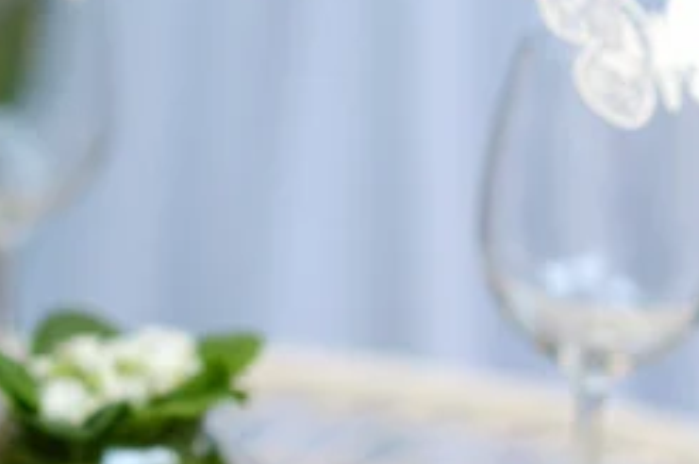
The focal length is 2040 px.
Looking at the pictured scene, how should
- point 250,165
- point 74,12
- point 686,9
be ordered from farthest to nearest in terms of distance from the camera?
1. point 250,165
2. point 74,12
3. point 686,9

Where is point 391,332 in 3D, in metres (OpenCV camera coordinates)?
(0.04, 0.10, 2.08)

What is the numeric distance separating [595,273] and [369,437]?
37 centimetres

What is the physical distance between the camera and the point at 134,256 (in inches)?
86.2

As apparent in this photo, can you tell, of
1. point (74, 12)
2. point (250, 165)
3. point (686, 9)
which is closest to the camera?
point (686, 9)

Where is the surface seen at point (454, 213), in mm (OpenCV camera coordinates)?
(103, -18, 2048)

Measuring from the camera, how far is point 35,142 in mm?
1251

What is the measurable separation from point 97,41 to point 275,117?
0.85 m

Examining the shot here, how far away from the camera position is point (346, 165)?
2098 millimetres

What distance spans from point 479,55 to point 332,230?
243 mm

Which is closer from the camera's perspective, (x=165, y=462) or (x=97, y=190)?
(x=165, y=462)

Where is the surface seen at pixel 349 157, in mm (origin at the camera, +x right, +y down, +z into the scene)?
(0, -76, 2095)

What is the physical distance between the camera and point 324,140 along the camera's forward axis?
6.88 feet

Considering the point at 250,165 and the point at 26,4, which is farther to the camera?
the point at 250,165

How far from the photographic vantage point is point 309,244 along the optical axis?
83.2 inches

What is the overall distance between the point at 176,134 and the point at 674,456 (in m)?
1.04

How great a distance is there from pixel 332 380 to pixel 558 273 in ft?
1.21

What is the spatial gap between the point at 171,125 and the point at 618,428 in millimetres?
993

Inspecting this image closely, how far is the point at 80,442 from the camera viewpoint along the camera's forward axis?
894 millimetres

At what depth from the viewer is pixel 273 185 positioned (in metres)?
2.12

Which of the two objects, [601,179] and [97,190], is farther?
[97,190]

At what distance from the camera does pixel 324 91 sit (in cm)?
209

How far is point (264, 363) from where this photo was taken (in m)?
1.33
